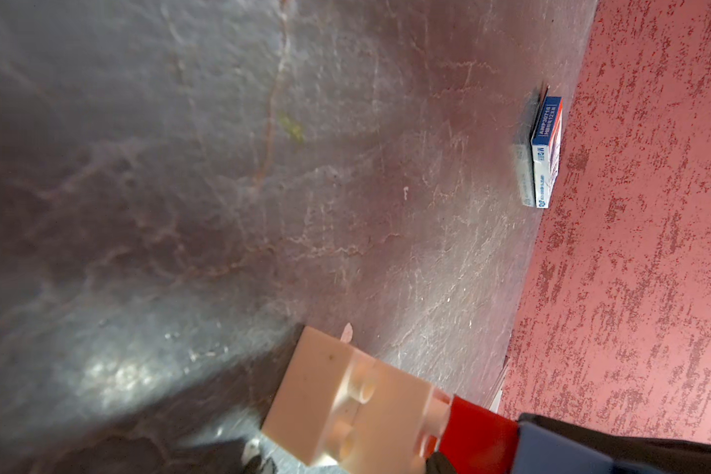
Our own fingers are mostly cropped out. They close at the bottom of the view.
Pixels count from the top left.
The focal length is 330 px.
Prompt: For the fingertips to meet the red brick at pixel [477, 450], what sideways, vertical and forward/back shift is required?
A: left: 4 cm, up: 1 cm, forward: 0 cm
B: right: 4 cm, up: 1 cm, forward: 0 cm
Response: B

